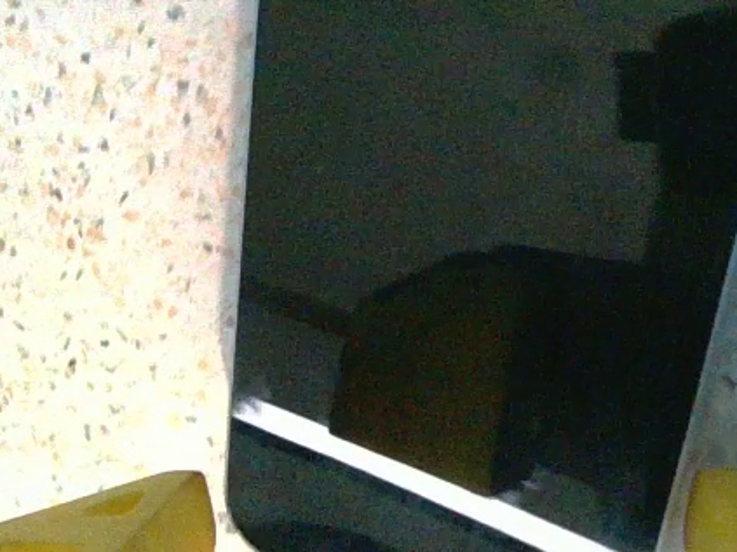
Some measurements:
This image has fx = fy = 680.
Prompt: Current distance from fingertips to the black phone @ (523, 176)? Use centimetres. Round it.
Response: 5 centimetres

